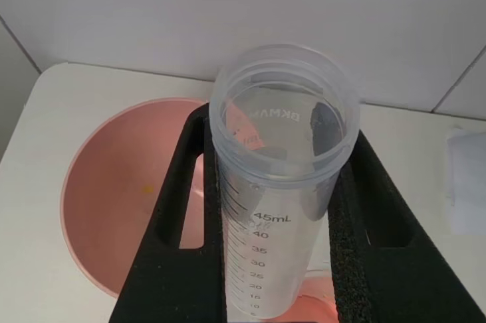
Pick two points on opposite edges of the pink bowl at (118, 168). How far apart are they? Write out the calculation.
Real span ~ 12.8 cm
Opposite edges: (78, 265), (151, 101)
Span in the image = sqrt((151 - 78)**2 + (265 - 101)**2) = 180 px
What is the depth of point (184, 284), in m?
0.073
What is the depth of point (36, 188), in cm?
37.7
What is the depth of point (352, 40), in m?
0.337
